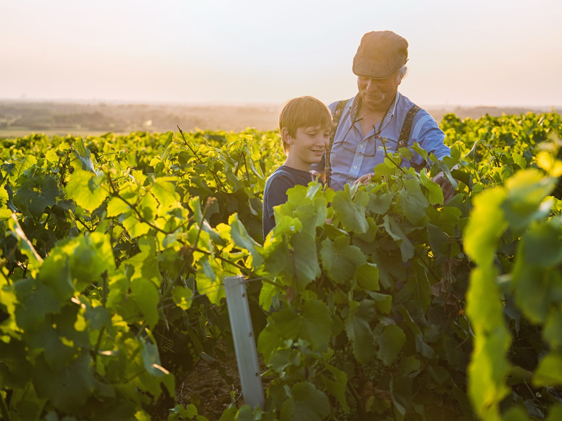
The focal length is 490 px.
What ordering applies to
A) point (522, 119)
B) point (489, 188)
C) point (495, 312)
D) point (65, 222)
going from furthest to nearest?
1. point (522, 119)
2. point (65, 222)
3. point (489, 188)
4. point (495, 312)

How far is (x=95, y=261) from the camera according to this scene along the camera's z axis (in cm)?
124

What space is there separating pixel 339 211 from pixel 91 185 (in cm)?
83

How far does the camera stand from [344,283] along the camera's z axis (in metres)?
1.88

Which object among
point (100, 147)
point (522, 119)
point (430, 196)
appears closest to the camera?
point (430, 196)

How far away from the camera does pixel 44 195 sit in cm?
310

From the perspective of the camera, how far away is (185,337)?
10.7 ft

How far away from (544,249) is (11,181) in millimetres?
3924

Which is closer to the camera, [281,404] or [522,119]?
[281,404]

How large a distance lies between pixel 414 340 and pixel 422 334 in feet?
0.16

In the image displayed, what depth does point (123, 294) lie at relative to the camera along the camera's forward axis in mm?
1381

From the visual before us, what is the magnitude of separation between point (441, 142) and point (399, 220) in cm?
127

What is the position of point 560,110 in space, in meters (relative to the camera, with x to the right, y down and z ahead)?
(9.60, -3.44, 17.00)

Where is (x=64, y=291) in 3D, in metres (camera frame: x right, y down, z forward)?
(-0.52, 0.20, 1.17)

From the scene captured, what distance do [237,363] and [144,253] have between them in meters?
0.52

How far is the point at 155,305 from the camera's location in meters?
1.38

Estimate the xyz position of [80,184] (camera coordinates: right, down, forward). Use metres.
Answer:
(-0.62, -0.08, 1.51)

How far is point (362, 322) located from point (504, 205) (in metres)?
0.99

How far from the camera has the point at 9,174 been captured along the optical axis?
12.0ft

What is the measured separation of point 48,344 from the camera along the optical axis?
1.18 meters

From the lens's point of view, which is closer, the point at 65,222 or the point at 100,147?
the point at 65,222

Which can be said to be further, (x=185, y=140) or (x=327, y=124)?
(x=185, y=140)

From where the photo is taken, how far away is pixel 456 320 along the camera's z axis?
7.32 ft
